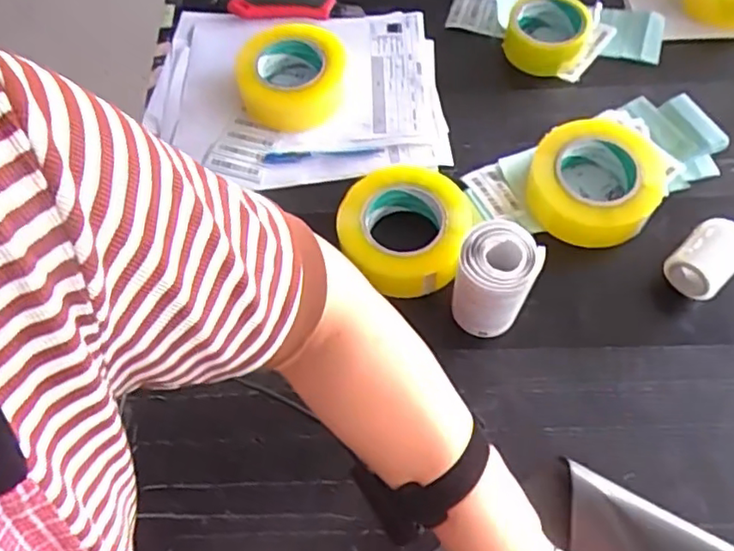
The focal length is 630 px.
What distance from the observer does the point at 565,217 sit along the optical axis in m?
0.627

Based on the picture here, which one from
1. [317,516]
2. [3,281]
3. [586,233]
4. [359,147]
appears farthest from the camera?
[359,147]

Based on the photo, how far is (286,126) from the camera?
76.1cm

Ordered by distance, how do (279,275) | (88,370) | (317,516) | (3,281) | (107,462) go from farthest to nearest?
(317,516) → (279,275) → (107,462) → (88,370) → (3,281)

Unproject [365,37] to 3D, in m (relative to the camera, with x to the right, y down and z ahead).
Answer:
(-0.002, -0.320, 0.848)

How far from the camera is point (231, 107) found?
778 mm

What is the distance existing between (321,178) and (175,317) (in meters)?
0.445

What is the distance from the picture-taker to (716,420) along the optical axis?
558 mm

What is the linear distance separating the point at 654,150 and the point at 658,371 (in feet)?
0.808

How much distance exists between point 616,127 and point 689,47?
23.3 cm

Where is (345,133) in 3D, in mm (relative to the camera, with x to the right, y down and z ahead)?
(-25, -167, 741)

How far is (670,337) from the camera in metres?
0.601

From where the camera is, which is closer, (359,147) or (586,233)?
(586,233)

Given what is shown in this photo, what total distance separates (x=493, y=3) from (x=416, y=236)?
38.8 cm

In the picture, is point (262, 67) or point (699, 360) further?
point (262, 67)

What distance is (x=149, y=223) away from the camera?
26.7cm

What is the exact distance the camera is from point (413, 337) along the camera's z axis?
1.421 ft

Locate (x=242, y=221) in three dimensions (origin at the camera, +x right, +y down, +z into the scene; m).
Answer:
(-0.064, -0.028, 0.321)

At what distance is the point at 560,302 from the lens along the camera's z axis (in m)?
0.640

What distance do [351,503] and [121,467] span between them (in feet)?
0.925

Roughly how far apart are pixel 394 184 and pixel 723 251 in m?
0.324

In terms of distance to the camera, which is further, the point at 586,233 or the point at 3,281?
the point at 586,233

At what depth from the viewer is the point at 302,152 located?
29.01 inches
